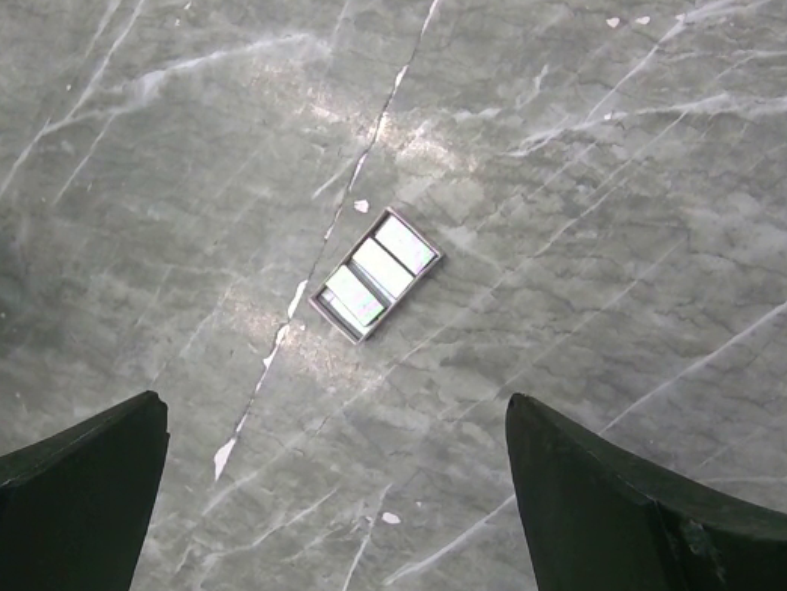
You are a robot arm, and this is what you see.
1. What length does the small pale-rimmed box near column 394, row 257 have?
5.5cm
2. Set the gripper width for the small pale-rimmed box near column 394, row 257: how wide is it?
3.0cm
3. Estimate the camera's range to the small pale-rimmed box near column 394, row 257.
25.0cm
